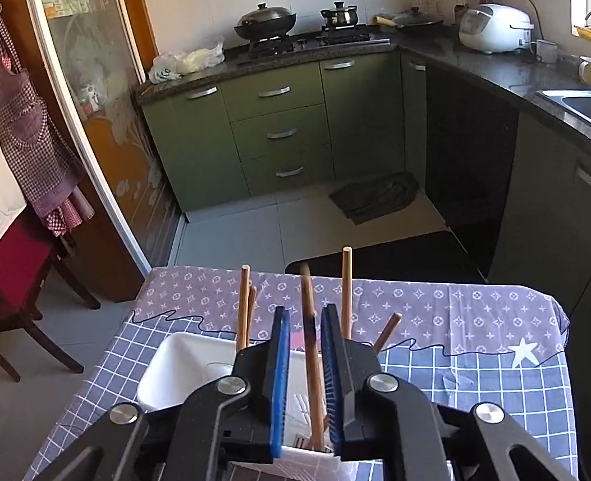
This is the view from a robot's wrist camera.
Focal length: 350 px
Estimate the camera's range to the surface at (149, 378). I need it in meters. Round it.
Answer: It's roughly 0.21 m from the lens.
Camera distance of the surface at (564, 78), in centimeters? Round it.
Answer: 82 cm.
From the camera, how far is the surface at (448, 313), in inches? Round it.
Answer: The depth is 15 in.
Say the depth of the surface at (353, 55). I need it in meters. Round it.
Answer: It's 1.44 m away.
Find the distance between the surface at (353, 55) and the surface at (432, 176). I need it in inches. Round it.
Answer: Estimated: 27 in.
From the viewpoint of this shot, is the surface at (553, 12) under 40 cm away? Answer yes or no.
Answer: no
